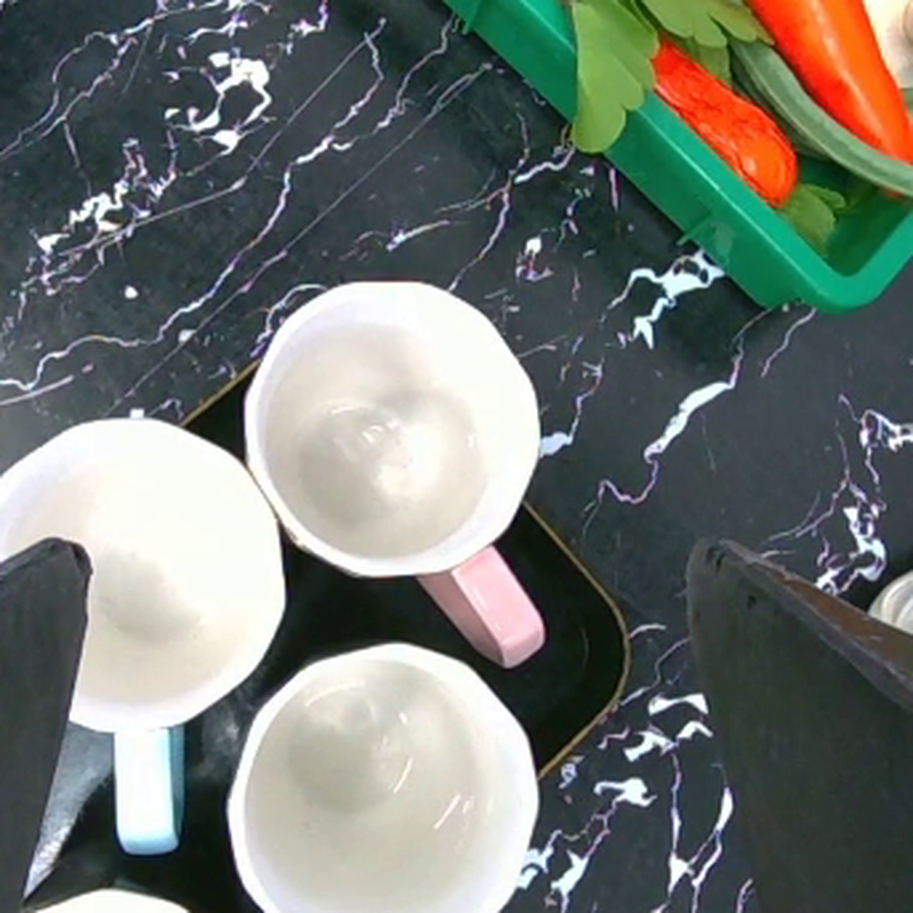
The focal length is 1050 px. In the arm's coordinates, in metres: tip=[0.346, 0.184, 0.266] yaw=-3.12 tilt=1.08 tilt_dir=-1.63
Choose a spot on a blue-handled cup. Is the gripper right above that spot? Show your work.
Blue-handled cup: pixel (139, 573)
Going straight down, the gripper lands at: (302, 625)
Gap right in the picture ≈ -0.049 m
Gap up in the picture ≈ 0.011 m
Picture right, in the arm's axes = (cos(yaw), sin(yaw)) = (cos(-3.12), sin(-3.12)) = (-1.000, -0.022)
Picture up, in the arm's axes = (-sin(yaw), cos(yaw)) = (0.022, -1.000)
Move = gap right * picture right + gap up * picture up = -0.049 * (-1.000, -0.022) + 0.011 * (0.022, -1.000) = (0.049, -0.010) m
Goal = tip + move = (0.346, 0.184) + (0.049, -0.010) = (0.395, 0.174) m
Distance to move = sqrt(0.049^2 + (-0.010)^2) = 0.050 m
Lined up (within 0.02 m)? 0.050 >= 0.02, so no
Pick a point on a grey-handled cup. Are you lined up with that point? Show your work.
Grey-handled cup: pixel (384, 807)
Going straight down, the gripper lands at: (302, 625)
Gap right in the picture ≈ 0.021 m
Gap up in the picture ≈ -0.054 m
Picture right, in the arm's axes = (cos(yaw), sin(yaw)) = (cos(-3.12), sin(-3.12)) = (-1.000, -0.022)
Picture up, in the arm's axes = (-sin(yaw), cos(yaw)) = (0.022, -1.000)
Move = gap right * picture right + gap up * picture up = 0.021 * (-1.000, -0.022) + (-0.054) * (0.022, -1.000) = (-0.022, 0.054) m
Goal = tip + move = (0.346, 0.184) + (-0.022, 0.054) = (0.324, 0.238) m
Distance to move = sqrt((-0.022)^2 + 0.054^2) = 0.058 m
Lined up (within 0.02 m)? 0.058 >= 0.02, so no
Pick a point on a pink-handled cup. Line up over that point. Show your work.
Pink-handled cup: pixel (392, 427)
Going straight down, the gripper lands at: (302, 625)
Gap right in the picture ≈ 0.024 m
Gap up in the picture ≈ 0.059 m
Picture right, in the arm's axes = (cos(yaw), sin(yaw)) = (cos(-3.12), sin(-3.12)) = (-1.000, -0.022)
Picture up, in the arm's axes = (-sin(yaw), cos(yaw)) = (0.022, -1.000)
Move = gap right * picture right + gap up * picture up = 0.024 * (-1.000, -0.022) + 0.059 * (0.022, -1.000) = (-0.023, -0.060) m
Goal = tip + move = (0.346, 0.184) + (-0.023, -0.060) = (0.323, 0.124) m
Distance to move = sqrt((-0.023)^2 + (-0.060)^2) = 0.064 m
Lined up to begin with (within 0.02 m)? 0.064 >= 0.02, so no
